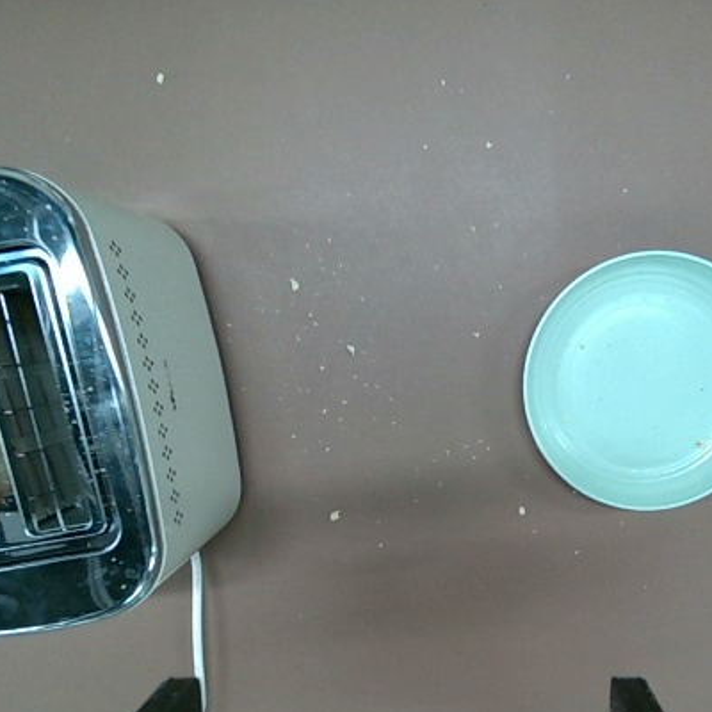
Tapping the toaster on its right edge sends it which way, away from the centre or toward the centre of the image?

Away from the centre.

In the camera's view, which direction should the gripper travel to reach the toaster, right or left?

Left.

